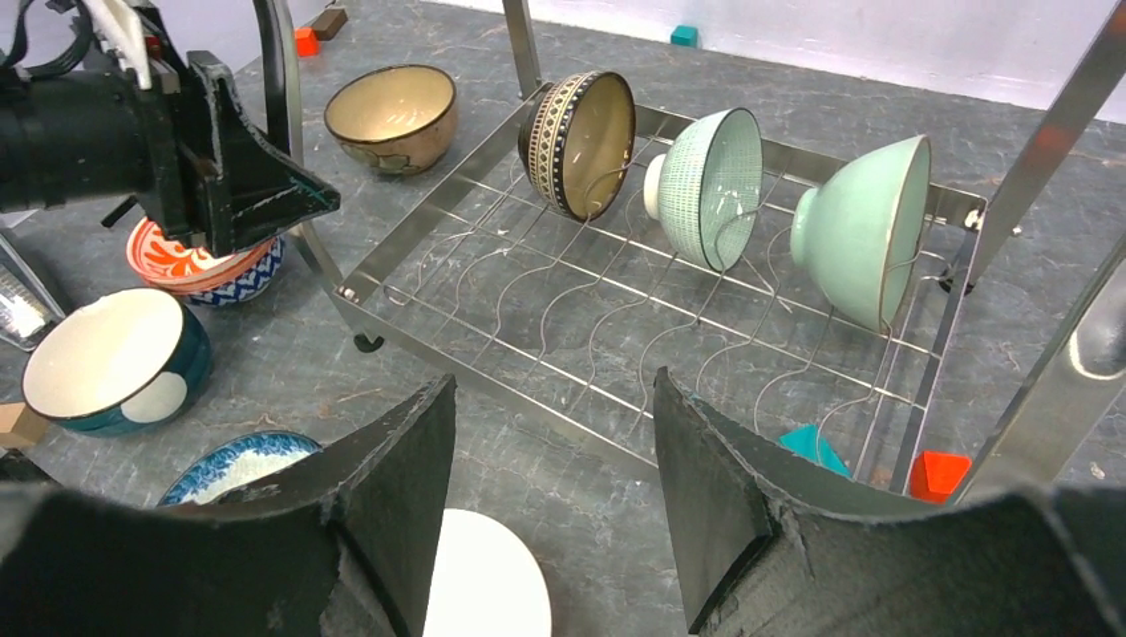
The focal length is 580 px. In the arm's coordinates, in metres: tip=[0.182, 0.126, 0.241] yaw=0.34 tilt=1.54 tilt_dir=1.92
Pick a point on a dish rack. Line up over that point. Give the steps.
Dish rack: pixel (549, 304)
Where the gripper would land: (602, 588)
Gap right in the image ≈ -0.035 m
Gap up in the image ≈ 0.214 m
Image right, in the arm's axes = (cos(yaw), sin(yaw)) = (cos(0.34), sin(0.34)) = (0.943, 0.333)
Image up, in the arm's axes = (-sin(yaw), cos(yaw)) = (-0.333, 0.943)
Move = gap right * image right + gap up * image up = -0.035 * (0.943, 0.333) + 0.214 * (-0.333, 0.943) = (-0.104, 0.190) m
Target = tip + move = (0.182, 0.126) + (-0.104, 0.190) = (0.078, 0.316) m
Length of the move = sqrt((-0.104)^2 + 0.190^2) = 0.217 m
Lined up to begin with (within 0.02 m)? 0.217 >= 0.02, so no
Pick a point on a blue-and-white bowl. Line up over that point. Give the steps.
Blue-and-white bowl: pixel (118, 365)
Where the gripper would land: (602, 588)
Gap right in the image ≈ -0.344 m
Gap up in the image ≈ 0.146 m
Image right, in the arm's axes = (cos(yaw), sin(yaw)) = (cos(0.34), sin(0.34)) = (0.943, 0.333)
Image up, in the arm's axes = (-sin(yaw), cos(yaw)) = (-0.333, 0.943)
Move = gap right * image right + gap up * image up = -0.344 * (0.943, 0.333) + 0.146 * (-0.333, 0.943) = (-0.373, 0.023) m
Target = tip + move = (0.182, 0.126) + (-0.373, 0.023) = (-0.191, 0.149) m
Length of the move = sqrt((-0.373)^2 + 0.023^2) = 0.374 m
Lined up to begin with (within 0.02 m)? 0.374 >= 0.02, so no
